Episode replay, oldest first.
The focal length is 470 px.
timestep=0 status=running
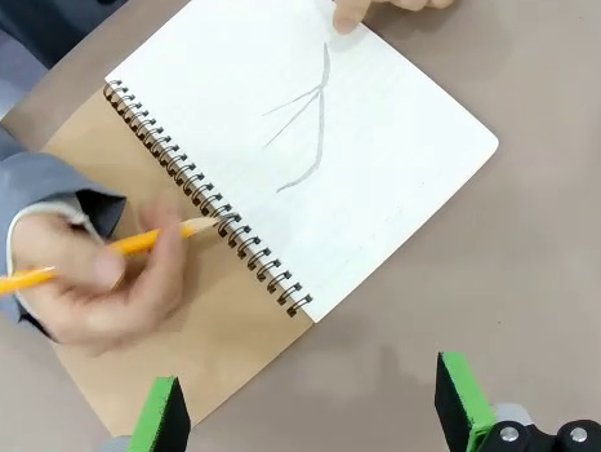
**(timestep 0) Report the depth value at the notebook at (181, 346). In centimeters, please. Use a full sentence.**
Relative to the camera, the notebook at (181, 346) sits at a depth of 25.1 cm.

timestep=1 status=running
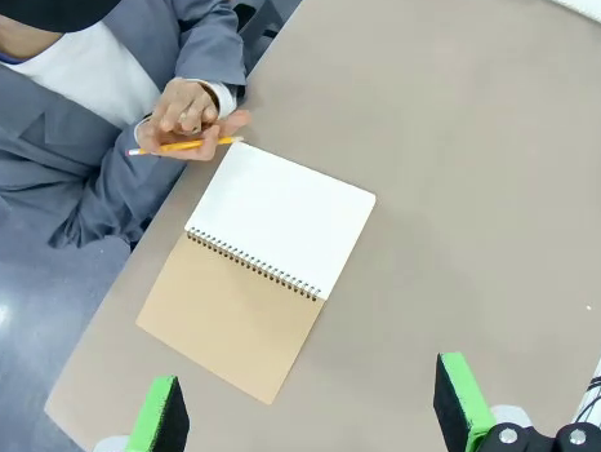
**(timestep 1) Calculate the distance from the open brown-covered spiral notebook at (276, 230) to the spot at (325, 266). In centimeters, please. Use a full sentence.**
The real-world distance between the open brown-covered spiral notebook at (276, 230) and the spot at (325, 266) is approximately 7.7 cm.

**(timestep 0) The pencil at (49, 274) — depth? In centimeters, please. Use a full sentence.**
The pencil at (49, 274) has a depth from the camera of 20.0 cm.

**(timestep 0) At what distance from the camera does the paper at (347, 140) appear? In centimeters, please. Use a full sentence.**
The camera is separated from the paper at (347, 140) by 25.5 cm.

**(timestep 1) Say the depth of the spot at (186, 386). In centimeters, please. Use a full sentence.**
From where the picture was taken, the spot at (186, 386) is about 54.4 cm away.

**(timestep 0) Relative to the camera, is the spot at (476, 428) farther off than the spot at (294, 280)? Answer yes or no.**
No

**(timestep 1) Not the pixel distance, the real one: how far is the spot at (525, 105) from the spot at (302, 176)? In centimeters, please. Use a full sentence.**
From the spot at (525, 105) to the spot at (302, 176) it is 32.3 cm.

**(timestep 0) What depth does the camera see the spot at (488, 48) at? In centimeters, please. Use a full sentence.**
The range from the camera to the spot at (488, 48) is 25.4 cm.

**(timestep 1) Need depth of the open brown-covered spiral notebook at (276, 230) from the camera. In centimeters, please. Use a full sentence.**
The photo places the open brown-covered spiral notebook at (276, 230) at a depth of 58.0 cm.

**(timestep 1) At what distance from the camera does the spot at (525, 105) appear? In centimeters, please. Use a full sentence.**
The camera is separated from the spot at (525, 105) by 57.3 cm.

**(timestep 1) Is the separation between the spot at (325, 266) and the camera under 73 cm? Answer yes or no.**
Yes

